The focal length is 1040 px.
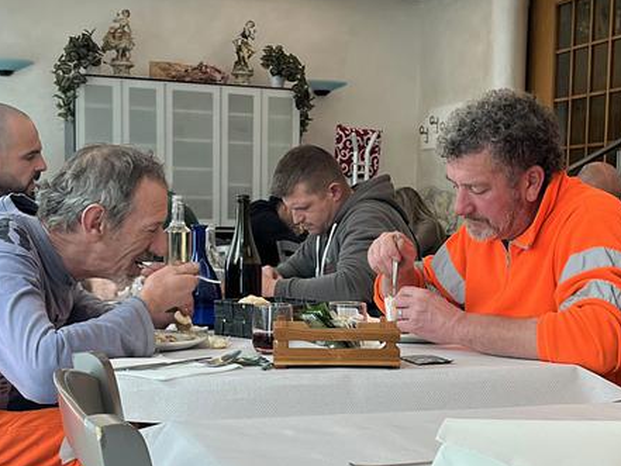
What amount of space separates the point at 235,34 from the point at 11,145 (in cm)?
558

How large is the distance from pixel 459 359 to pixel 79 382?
1087 millimetres

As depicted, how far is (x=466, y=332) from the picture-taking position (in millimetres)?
2165

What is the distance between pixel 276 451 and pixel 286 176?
9.01ft

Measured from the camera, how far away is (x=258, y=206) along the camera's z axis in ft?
18.6

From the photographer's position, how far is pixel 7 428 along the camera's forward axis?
186 cm

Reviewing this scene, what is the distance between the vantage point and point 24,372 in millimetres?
1879

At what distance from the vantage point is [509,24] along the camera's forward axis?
841cm

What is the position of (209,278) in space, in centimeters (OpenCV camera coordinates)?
(-27, 12, 286)

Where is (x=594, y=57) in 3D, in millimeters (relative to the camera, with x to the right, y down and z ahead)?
(2103, -1305, 7570)

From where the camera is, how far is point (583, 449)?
0.91 meters

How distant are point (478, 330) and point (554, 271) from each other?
30 cm

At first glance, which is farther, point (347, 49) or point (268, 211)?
point (347, 49)

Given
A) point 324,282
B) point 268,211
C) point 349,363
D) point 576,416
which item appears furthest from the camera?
point 268,211

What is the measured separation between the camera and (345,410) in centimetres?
181

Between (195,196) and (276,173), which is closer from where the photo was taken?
(276,173)

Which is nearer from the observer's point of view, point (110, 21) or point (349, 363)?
point (349, 363)

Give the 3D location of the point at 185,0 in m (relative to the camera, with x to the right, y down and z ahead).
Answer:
(-1.09, -2.04, 9.34)

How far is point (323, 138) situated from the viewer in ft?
32.1

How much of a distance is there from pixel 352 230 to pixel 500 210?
51.0 inches

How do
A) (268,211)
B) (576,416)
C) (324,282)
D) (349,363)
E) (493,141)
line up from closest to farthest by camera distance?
(576,416) < (349,363) < (493,141) < (324,282) < (268,211)

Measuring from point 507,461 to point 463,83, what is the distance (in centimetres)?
837

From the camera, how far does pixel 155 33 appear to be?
365 inches
